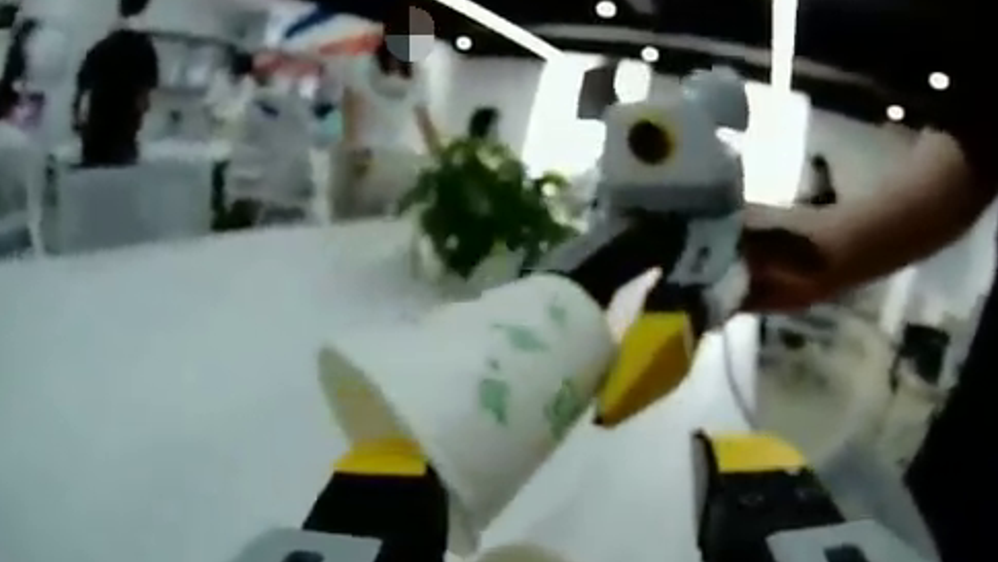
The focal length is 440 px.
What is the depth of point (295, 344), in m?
0.537
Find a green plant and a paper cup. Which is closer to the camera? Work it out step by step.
Green plant: at (480, 204), depth ≈ 78.1 cm
Paper cup: at (529, 334), depth ≈ 13.2 cm
Depths: 13.2 < 78.1
Answer: paper cup
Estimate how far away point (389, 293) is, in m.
0.813
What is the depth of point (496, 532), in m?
0.332
